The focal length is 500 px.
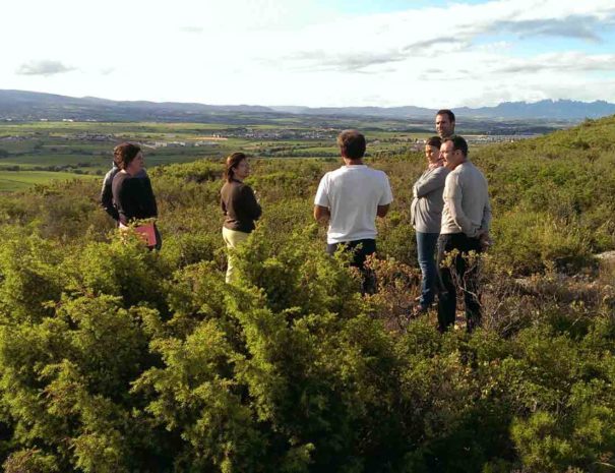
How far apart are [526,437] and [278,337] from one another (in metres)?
1.55

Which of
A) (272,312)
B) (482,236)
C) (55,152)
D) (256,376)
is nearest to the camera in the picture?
(256,376)

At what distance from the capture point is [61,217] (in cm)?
1063

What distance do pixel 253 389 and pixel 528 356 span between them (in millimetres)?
2317

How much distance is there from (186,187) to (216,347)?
11.0 m

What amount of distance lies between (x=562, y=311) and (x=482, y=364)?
1.65 metres

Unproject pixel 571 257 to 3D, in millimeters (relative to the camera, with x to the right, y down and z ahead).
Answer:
(3330, 269, 6359)

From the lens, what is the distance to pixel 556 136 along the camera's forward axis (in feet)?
72.3

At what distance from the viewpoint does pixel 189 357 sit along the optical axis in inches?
104

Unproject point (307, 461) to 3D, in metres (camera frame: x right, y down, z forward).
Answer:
(0.00, 1.09, 2.46)

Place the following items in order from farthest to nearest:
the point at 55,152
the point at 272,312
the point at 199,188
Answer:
the point at 55,152
the point at 199,188
the point at 272,312

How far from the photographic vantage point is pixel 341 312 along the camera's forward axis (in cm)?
341

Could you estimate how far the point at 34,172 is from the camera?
3744 cm

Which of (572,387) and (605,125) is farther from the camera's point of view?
(605,125)

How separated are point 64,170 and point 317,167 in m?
30.4

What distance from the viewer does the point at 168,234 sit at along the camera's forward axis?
6.95 m

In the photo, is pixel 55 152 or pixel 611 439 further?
pixel 55 152

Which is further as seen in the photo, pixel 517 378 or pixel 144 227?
pixel 144 227

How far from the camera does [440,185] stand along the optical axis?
15.8 ft

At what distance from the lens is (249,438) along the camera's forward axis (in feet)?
8.36

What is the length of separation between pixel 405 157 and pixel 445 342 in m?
14.7

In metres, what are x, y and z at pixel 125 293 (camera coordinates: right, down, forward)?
(-1.25, 0.39, 3.47)

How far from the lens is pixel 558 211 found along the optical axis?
27.0 feet
